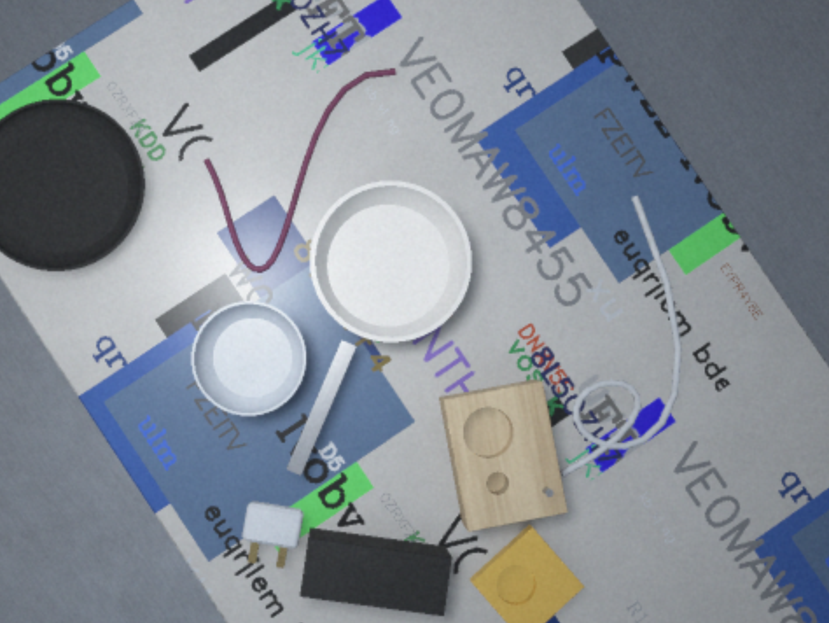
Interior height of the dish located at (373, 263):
3.0cm
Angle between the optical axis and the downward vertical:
6 degrees
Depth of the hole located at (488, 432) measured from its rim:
1.1cm
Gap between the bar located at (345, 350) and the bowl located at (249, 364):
1.6cm
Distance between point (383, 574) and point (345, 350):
16.8cm
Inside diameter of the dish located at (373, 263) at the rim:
11.4cm
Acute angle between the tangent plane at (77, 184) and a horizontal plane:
0 degrees
